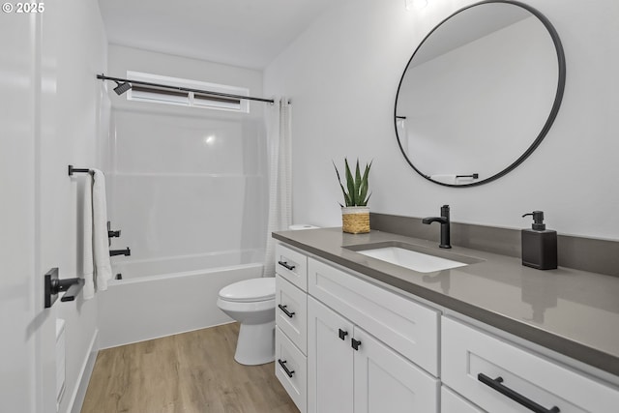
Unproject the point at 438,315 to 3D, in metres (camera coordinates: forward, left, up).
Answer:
(0.76, -0.32, -0.27)

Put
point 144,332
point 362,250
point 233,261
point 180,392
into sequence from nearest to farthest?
1. point 362,250
2. point 180,392
3. point 144,332
4. point 233,261

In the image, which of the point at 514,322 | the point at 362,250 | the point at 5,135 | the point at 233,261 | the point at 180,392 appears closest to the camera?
the point at 5,135

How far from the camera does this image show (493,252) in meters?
1.16

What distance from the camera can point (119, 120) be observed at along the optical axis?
9.69ft

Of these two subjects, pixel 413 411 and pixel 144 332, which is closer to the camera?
pixel 413 411

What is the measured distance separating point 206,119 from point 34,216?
294cm

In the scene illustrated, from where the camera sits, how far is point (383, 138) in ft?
5.76

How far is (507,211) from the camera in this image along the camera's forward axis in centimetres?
116

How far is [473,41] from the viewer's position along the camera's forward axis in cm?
128

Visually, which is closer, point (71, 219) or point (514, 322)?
point (514, 322)

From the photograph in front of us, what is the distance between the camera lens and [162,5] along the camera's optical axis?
220cm

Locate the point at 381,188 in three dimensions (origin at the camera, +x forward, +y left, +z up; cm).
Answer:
(177, -41, 10)

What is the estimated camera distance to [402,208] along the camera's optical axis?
64.4 inches

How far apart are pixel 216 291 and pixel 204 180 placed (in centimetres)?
125

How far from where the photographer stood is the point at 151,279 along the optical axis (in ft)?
7.95

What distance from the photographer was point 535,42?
1.08 meters

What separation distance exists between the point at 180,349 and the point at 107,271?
2.85 feet

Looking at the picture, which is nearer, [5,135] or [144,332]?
[5,135]

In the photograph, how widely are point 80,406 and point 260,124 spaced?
9.40ft

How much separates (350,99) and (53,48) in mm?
1489

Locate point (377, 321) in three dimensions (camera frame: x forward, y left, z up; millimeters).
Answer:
(969, -212, -358)

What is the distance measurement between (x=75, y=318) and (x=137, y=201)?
1.66 meters
